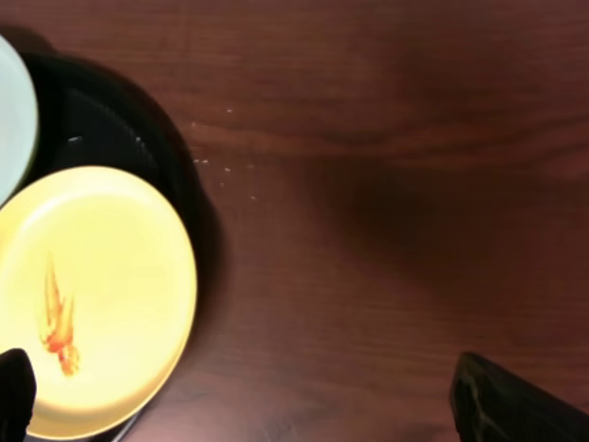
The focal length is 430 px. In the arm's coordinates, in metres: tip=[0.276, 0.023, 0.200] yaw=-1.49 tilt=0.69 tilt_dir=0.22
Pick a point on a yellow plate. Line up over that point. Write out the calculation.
Yellow plate: at (77, 301)
Going straight down, the gripper lands at: (271, 359)
Gap right in the image ≈ -0.137 m
Gap up in the image ≈ 0.038 m
Image right, in the arm's axes = (cos(yaw), sin(yaw)) = (cos(-1.49), sin(-1.49)) = (0.081, -0.997)
Image up, in the arm's axes = (-sin(yaw), cos(yaw)) = (0.997, 0.081)
Move = gap right × image right + gap up × image up = -0.137 × (0.081, -0.997) + 0.038 × (0.997, 0.081) = (0.027, 0.140) m
Target = tip + move = (0.276, 0.023) + (0.027, 0.140) = (0.303, 0.163) m
Distance to move = √(0.027² + 0.140²) = 0.143 m
Already lined up (within 0.02 m)? 0.143 ≥ 0.02, so no
